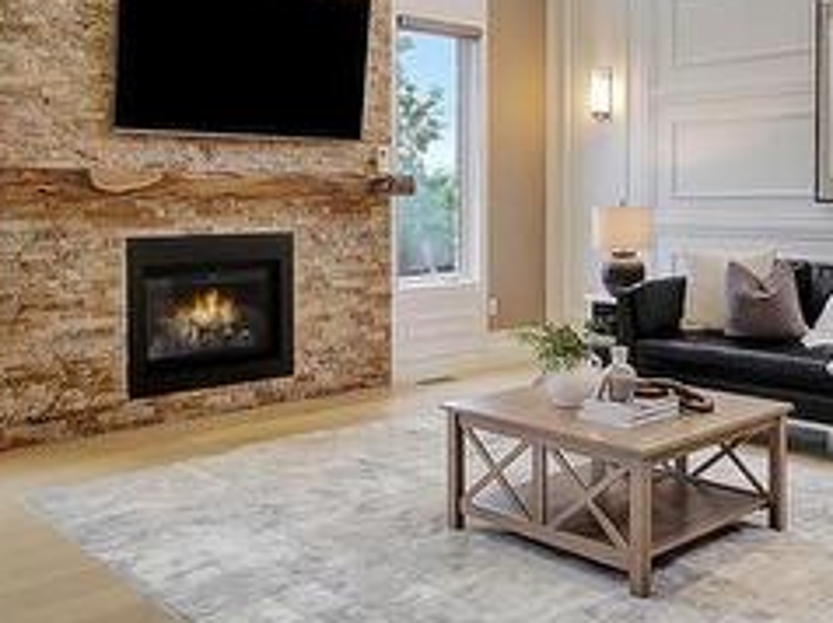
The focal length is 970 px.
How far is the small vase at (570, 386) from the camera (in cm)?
324.2
